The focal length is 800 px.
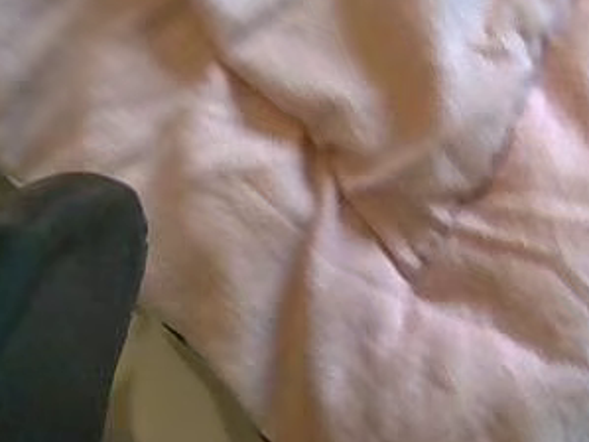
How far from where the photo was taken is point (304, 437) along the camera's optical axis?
15.1cm

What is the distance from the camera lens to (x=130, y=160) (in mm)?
161

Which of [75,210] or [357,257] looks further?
[357,257]

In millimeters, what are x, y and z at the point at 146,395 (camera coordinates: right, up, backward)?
(-37, -44, -201)

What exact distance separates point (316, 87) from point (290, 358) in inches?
2.00

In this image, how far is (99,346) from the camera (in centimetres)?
8.6

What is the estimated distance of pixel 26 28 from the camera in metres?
0.167

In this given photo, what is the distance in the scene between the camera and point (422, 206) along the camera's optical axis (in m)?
0.143

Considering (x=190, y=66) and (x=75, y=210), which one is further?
(x=190, y=66)

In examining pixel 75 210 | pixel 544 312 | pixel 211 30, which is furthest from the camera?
pixel 211 30

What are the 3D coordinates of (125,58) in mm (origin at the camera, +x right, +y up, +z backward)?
(-32, 31, -161)

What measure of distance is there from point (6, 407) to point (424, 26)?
10.4 cm

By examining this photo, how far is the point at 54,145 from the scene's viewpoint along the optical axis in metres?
0.167

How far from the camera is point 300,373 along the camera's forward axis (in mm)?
149

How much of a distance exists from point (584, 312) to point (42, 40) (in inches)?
4.61

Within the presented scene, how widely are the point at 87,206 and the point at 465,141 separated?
0.254 feet

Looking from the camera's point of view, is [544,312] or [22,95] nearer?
[544,312]

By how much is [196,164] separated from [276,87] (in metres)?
0.021

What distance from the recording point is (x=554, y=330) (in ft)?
0.438

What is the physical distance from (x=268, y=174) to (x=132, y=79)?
33 mm

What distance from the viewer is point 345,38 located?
0.148 metres

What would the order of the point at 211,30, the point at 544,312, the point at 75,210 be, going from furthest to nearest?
the point at 211,30 > the point at 544,312 > the point at 75,210

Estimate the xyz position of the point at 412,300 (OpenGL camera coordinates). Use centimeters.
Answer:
(2.1, -1.5, -14.1)
